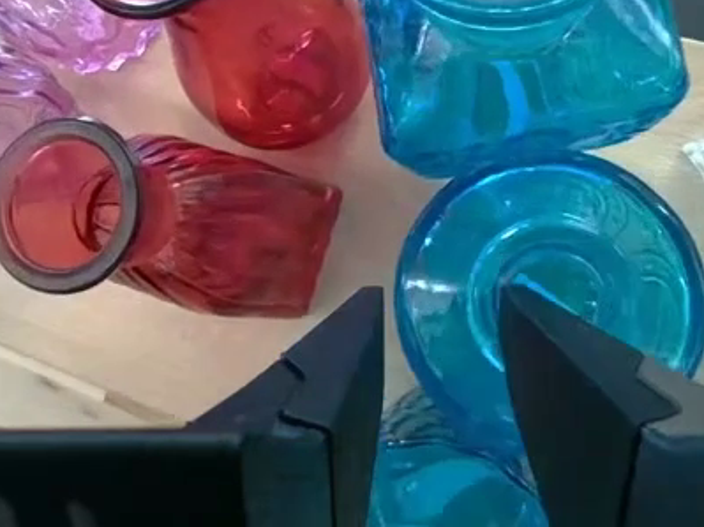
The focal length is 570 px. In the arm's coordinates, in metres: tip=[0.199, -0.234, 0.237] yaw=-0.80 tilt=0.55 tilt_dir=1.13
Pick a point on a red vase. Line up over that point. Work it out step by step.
Red vase: at (157, 212)
Where the gripper would land: (485, 302)
Gap right in the picture ≈ -0.065 m
Gap up in the picture ≈ 0.020 m
Picture right, in the arm's axes = (cos(yaw), sin(yaw)) = (cos(-0.80), sin(-0.80)) = (0.697, -0.717)
Picture up, in the arm's axes = (-sin(yaw), cos(yaw)) = (0.717, 0.697)
Move = gap right × picture right + gap up × picture up = -0.065 × (0.697, -0.717) + 0.020 × (0.717, 0.697) = (-0.031, 0.061) m
New position = tip + move = (0.199, -0.234) + (-0.031, 0.061) = (0.168, -0.173) m
Length of the move = √((-0.031)² + 0.061²) = 0.068 m
Lined up already (within 0.02 m)? 0.068 ≥ 0.02, so no
